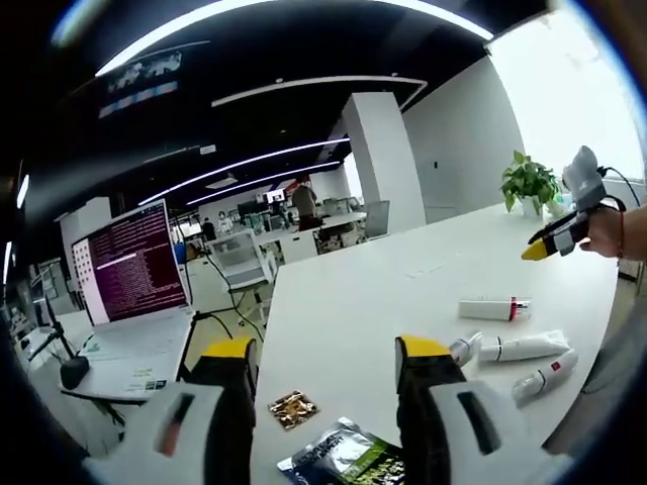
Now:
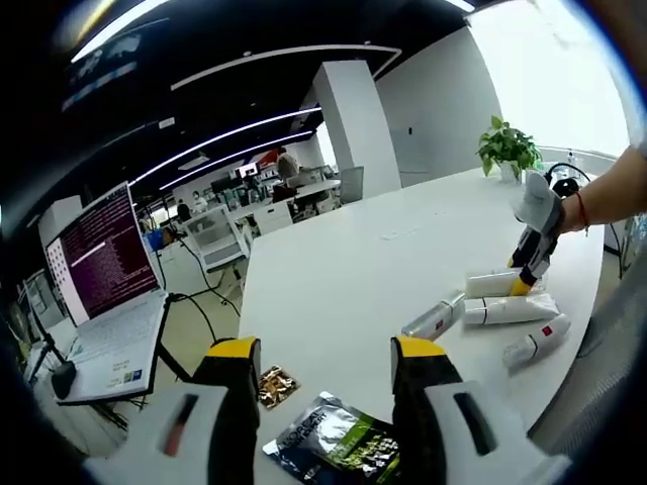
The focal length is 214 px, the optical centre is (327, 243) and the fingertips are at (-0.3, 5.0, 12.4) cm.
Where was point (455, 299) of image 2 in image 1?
[472, 337]
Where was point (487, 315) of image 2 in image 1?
[501, 352]
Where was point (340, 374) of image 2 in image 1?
[356, 401]
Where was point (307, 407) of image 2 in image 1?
[325, 430]
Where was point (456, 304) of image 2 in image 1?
[473, 342]
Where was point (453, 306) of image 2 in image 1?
[470, 344]
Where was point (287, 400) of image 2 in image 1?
[306, 423]
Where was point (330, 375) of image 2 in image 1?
[346, 401]
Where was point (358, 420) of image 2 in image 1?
[373, 445]
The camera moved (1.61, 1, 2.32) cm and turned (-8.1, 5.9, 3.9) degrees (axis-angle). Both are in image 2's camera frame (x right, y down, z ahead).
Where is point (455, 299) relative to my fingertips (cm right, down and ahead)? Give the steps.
In image 1: (472, 337)
Lens distortion: too large to triangulate
Depth ≈ 27.9 cm
Right of the camera ≈ 19.8 cm
Down from the camera ≈ 8.7 cm
From the fingertips = (right, down, depth) - fingertips = (19.8, 8.7, 27.9) - (-0.3, 5.0, 12.4) = (20.1, 3.7, 15.5) cm
Between the fingers? no
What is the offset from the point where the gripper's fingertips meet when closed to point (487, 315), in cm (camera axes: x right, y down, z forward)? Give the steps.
In image 1: (501, 352)
Lens distortion: too large to triangulate
Depth ≈ 22.6 cm
Right of the camera ≈ 22.7 cm
Down from the camera ≈ 10.3 cm
From the fingertips = (right, down, depth) - fingertips = (22.7, 10.3, 22.6) - (-0.3, 5.0, 12.4) = (23.0, 5.3, 10.2) cm
Between the fingers? no
